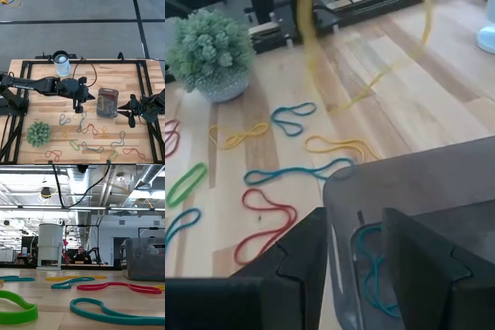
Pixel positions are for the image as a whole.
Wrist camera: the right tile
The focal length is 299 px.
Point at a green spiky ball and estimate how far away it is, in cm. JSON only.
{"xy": [212, 46], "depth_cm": 44.9}
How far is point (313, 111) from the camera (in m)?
0.469
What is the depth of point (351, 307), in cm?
25.5
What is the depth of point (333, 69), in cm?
54.9
